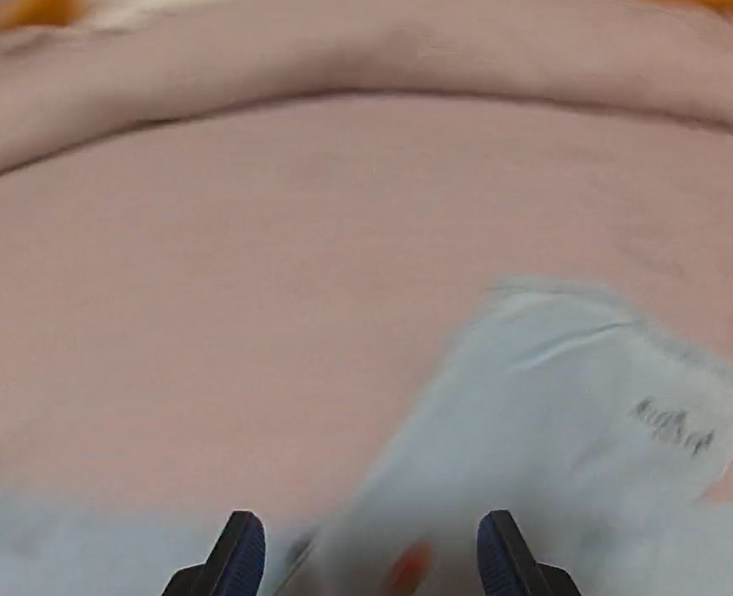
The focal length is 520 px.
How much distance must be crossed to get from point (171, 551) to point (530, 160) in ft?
0.928

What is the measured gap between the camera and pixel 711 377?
0.646 feet

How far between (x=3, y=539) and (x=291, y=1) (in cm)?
38.7

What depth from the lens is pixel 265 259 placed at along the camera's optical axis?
0.855ft

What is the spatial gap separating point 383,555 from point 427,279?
0.423ft

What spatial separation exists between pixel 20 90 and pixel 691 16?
578mm

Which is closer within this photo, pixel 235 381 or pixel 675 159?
pixel 235 381

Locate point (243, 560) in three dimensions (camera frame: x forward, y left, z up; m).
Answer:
(0.090, 0.025, -0.051)

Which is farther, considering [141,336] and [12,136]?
[12,136]

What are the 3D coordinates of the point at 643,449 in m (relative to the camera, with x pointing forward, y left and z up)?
(0.179, -0.111, -0.058)

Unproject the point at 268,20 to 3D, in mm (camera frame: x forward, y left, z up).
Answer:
(328, 70, 201)

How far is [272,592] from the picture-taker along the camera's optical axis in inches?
6.17

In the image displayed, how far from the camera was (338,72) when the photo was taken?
34.1 cm

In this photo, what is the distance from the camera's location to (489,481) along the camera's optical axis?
7.01 inches

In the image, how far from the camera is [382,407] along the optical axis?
20.3 cm

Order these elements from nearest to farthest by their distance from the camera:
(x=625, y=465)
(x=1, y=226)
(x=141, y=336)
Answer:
(x=625, y=465) → (x=141, y=336) → (x=1, y=226)

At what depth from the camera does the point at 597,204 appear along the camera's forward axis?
0.896 feet

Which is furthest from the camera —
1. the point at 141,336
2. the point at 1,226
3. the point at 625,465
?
the point at 1,226

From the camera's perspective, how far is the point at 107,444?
199mm

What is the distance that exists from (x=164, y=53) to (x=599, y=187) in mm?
309

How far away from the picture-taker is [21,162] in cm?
35.6

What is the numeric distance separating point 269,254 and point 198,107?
0.169m

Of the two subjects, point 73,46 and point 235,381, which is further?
point 73,46
